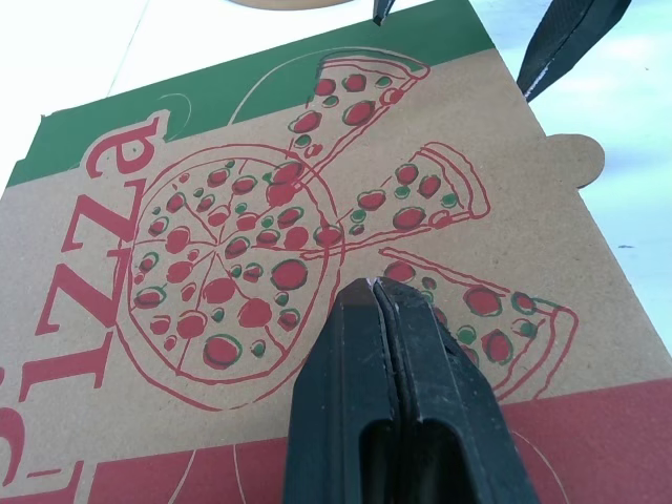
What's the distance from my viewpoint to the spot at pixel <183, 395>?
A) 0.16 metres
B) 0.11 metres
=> B
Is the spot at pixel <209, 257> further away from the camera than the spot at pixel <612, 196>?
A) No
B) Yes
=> B
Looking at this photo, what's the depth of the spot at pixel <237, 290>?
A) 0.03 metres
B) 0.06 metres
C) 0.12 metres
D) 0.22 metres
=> C
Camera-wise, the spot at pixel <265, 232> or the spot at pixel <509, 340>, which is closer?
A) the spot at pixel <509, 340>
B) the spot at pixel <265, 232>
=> A
